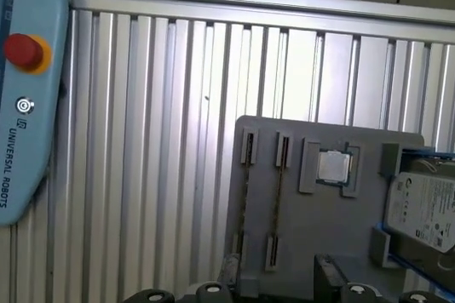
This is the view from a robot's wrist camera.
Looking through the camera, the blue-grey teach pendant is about 12.7 in away.
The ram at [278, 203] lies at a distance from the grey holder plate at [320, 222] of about 2.1 in.
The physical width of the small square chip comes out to 1.3 in.
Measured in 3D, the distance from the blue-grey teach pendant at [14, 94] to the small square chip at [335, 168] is 12.9 in.
